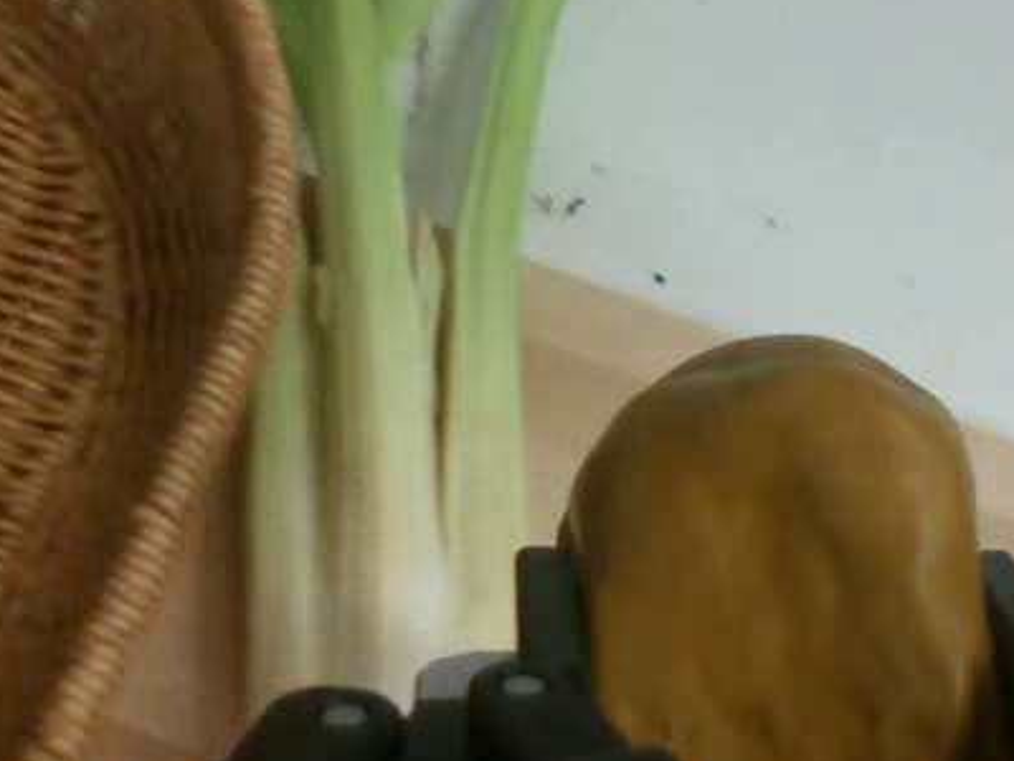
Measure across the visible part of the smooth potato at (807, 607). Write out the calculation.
Real size ≈ 4.0 cm
Edges: (590, 634), (983, 586)
Size in pixels = sqrt((983 - 590)^2 + (634 - 586)^2) = 396 px
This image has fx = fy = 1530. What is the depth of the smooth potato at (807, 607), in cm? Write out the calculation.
Distance from the camera = focal length * real size / size in pixels = 1530 * 4.0 / 396 = 15.5 cm
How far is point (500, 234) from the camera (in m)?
0.376
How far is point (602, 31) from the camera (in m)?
0.419
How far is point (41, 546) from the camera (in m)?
0.337
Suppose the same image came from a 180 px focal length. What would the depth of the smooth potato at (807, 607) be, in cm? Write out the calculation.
Distance from the camera = focal length * real size / size in pixels = 180 * 4.0 / 396 = 1.8 cm
